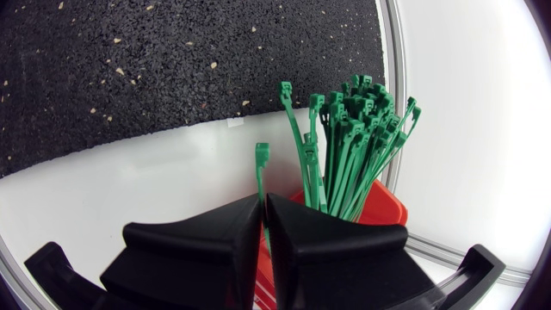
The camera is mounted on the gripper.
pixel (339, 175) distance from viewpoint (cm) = 12.1
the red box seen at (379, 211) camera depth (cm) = 17.1
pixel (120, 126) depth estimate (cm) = 9.4
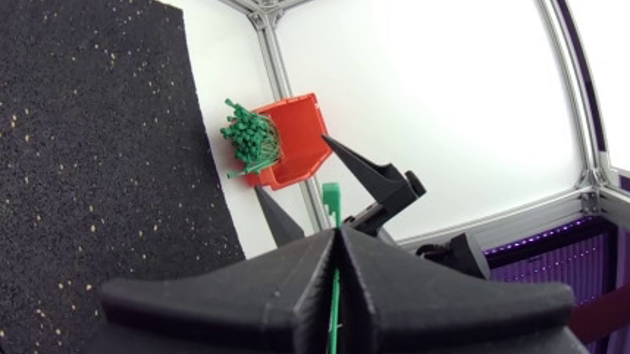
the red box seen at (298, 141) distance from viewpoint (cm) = 74.5
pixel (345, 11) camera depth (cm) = 78.1
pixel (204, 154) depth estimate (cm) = 49.3
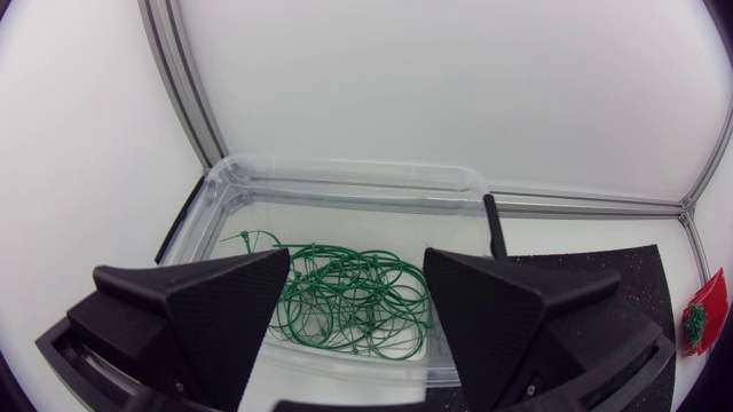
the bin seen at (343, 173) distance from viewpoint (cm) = 26.4
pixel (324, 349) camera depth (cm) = 27.4
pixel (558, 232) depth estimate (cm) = 36.4
